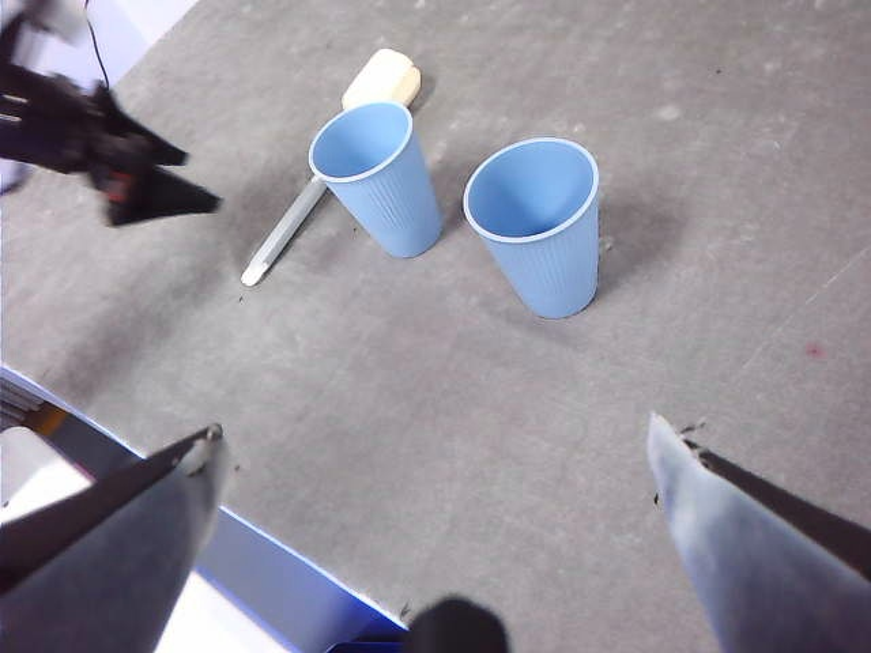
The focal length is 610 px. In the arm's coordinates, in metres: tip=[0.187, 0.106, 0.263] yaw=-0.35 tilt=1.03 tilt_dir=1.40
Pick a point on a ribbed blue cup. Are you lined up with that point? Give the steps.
Ribbed blue cup: pixel (368, 155)
Where the gripper would land if it went straight down: (572, 644)
Offset right in the image ≈ -0.114 m
Offset up in the image ≈ 0.341 m
Image right, in the arm's axes = (cos(yaw), sin(yaw)) = (cos(-0.35), sin(-0.35)) = (0.939, -0.343)
Image up, in the arm's axes = (-sin(yaw), cos(yaw)) = (0.343, 0.939)
Move = offset right × image right + offset up × image up = -0.114 × (0.939, -0.343) + 0.341 × (0.343, 0.939) = (0.010, 0.359) m
New position = tip + move = (0.187, 0.106) + (0.010, 0.359) = (0.197, 0.465) m
Distance to move = √(0.010² + 0.359²) = 0.359 m
Lined up (within 0.02 m)? 0.359 ≥ 0.02, so no
